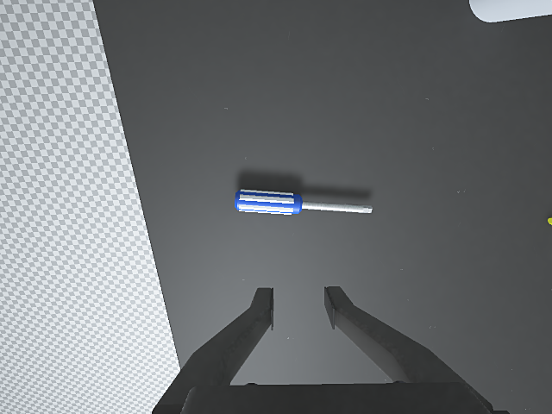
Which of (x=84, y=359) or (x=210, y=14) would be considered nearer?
(x=210, y=14)

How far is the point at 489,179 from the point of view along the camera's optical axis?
0.999 ft

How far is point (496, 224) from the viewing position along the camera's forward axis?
32.6 centimetres

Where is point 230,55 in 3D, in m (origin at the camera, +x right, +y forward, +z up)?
(-0.042, 0.247, 0.139)

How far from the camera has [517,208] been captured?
1.048ft

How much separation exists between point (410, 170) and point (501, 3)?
0.491ft

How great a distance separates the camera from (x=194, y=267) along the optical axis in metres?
0.324

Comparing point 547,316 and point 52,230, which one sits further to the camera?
point 52,230

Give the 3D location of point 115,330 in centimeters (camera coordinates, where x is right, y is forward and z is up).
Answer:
(-71.1, 118.5, -54.7)

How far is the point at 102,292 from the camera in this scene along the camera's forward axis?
3.648 ft

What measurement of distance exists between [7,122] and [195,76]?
1012 mm

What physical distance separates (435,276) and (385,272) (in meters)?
0.070

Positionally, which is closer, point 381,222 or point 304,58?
point 304,58

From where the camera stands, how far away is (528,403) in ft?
1.488

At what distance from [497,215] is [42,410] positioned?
2018mm

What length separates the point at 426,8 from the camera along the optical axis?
0.242 m

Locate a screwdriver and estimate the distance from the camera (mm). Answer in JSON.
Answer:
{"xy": [286, 203], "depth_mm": 278}

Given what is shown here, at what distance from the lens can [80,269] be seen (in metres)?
1.068
